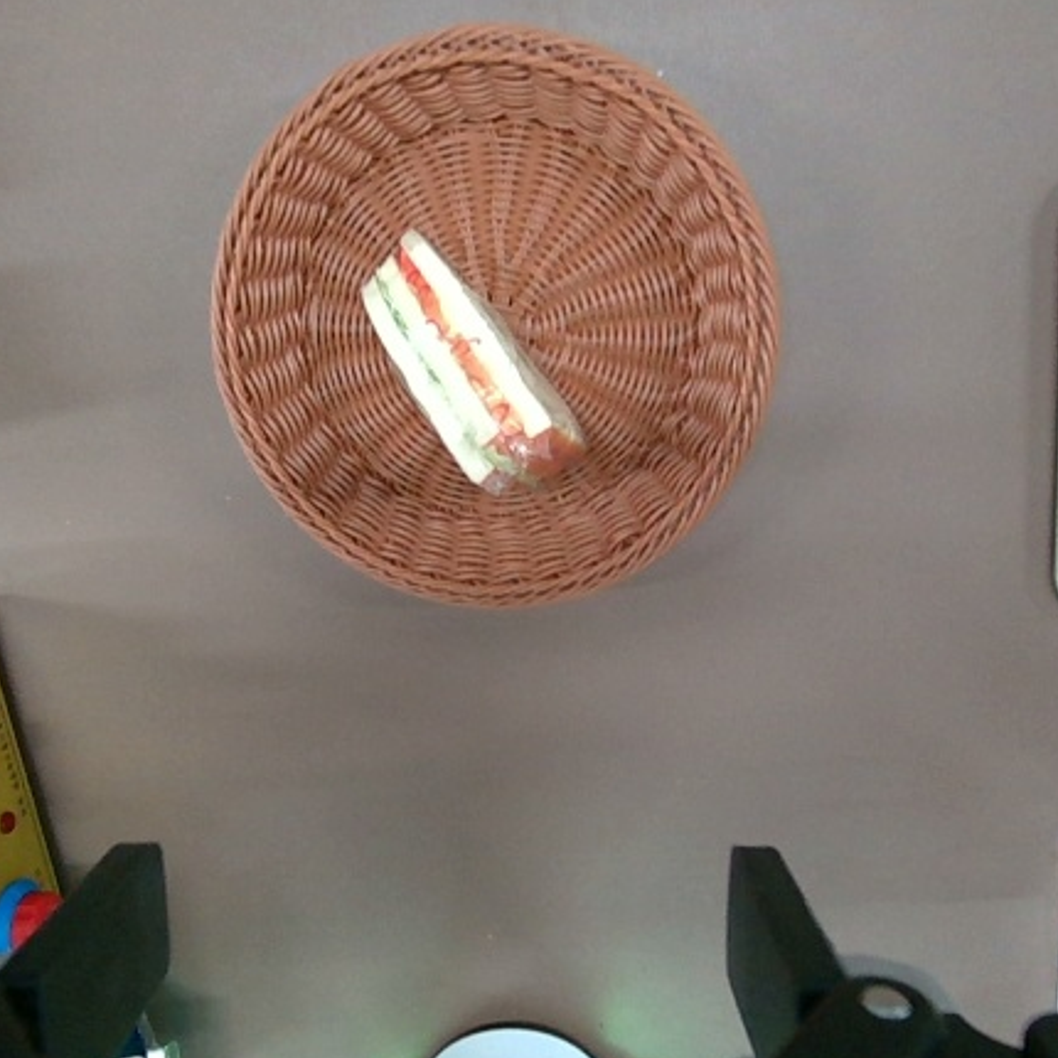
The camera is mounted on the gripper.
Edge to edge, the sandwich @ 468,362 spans 2 in.
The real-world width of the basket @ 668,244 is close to 11 in.
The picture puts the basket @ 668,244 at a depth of 20 in.
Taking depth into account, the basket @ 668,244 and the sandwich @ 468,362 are 6 in apart.
